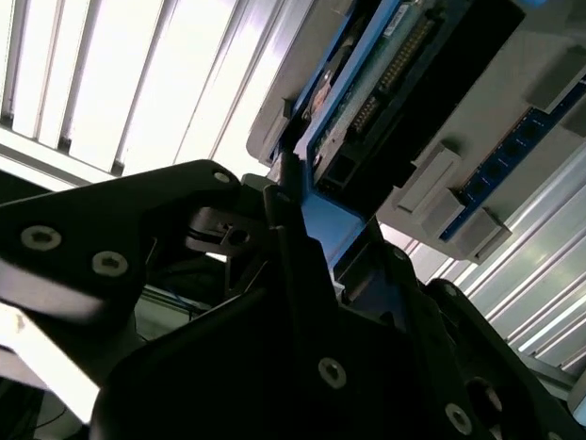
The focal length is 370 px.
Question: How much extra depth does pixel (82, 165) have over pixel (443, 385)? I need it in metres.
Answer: 0.207

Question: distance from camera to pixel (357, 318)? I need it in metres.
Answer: 0.088

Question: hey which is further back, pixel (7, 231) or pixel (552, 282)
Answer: pixel (552, 282)

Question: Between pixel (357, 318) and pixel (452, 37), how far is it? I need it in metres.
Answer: 0.073

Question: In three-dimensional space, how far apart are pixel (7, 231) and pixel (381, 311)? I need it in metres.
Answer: 0.086

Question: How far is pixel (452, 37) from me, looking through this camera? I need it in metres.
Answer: 0.091

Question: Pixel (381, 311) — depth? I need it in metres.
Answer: 0.102

